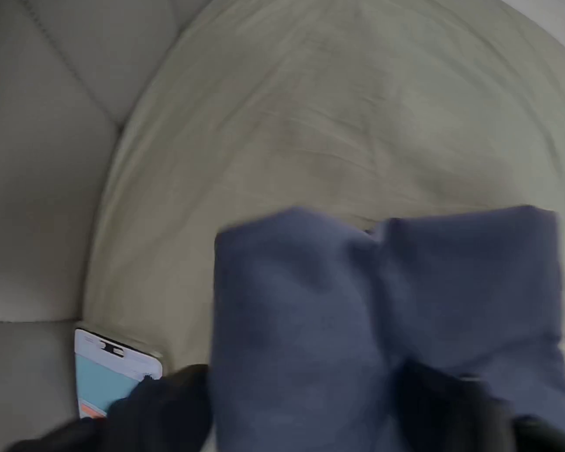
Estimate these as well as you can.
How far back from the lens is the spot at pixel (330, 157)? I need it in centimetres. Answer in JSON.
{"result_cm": 14.5}
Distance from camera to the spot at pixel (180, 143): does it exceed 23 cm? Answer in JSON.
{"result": false}
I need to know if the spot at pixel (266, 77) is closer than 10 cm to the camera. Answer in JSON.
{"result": false}
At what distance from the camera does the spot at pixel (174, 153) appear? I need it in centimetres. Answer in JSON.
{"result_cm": 16.2}
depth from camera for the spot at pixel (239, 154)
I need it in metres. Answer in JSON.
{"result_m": 0.153}
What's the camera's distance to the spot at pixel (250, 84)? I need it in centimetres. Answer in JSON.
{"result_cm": 17.4}
